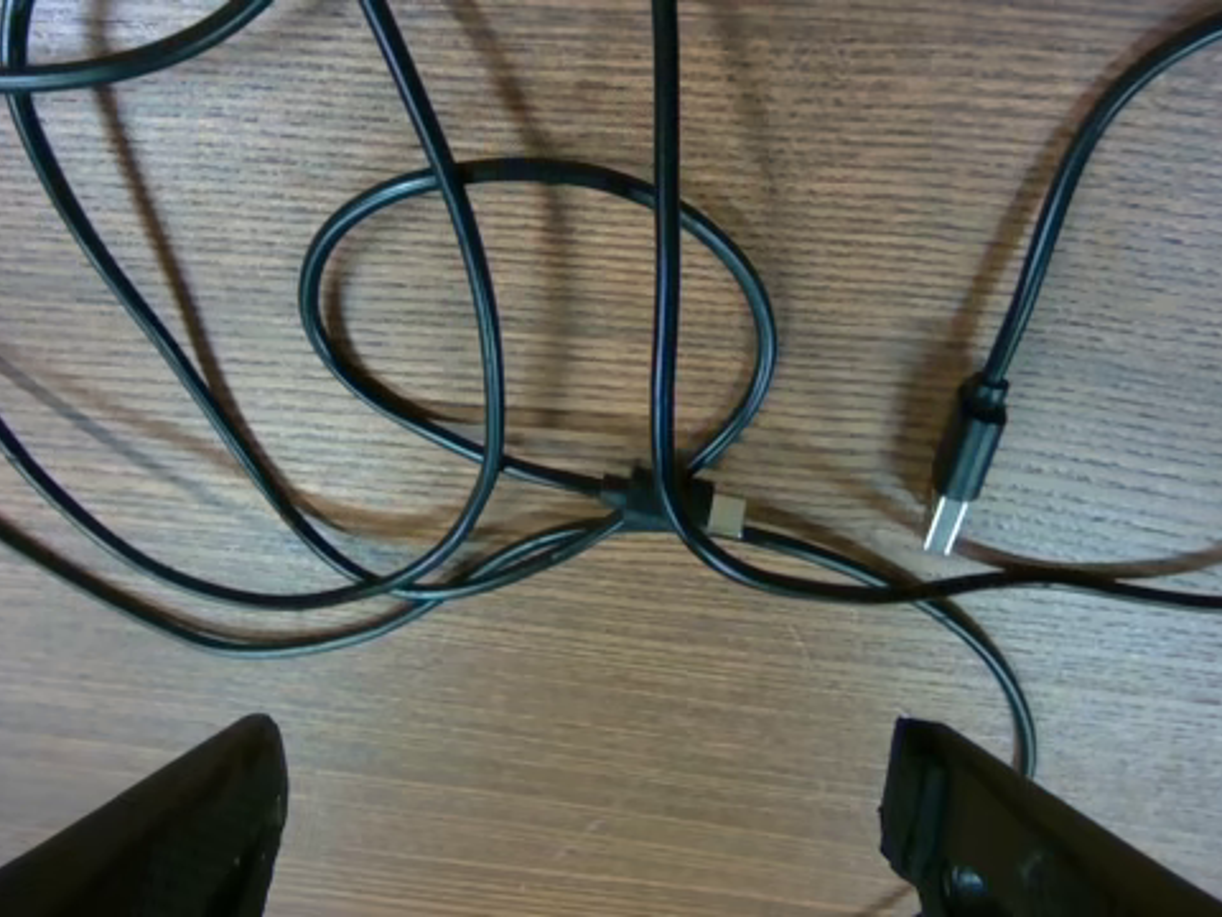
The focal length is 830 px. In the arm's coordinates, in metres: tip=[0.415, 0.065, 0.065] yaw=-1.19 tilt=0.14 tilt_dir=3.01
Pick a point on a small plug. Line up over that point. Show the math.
Small plug: pixel (966, 454)
Spot straight below the gripper: (626, 434)
Gap right in the picture ≈ 0.059 m
Gap up in the picture ≈ 0.008 m, after correcting for the viewing angle (in raw pixels, the point is below the landing spot)
Picture right, in the arm's axes = (cos(yaw), sin(yaw)) = (cos(-1.19), sin(-1.19)) = (0.372, -0.928)
Picture up, in the arm's axes = (-sin(yaw), cos(yaw)) = (0.928, 0.372)
Move = gap right × picture right + gap up × picture up = 0.059 × (0.372, -0.928) + 0.008 × (0.928, 0.372) = (0.029, -0.052) m
New position = tip + move = (0.415, 0.065) + (0.029, -0.052) = (0.444, 0.013) m
Distance to move = √(0.029² + (-0.052)²) = 0.060 m
Already lined up (within 0.02 m)? 0.060 ≥ 0.02, so no
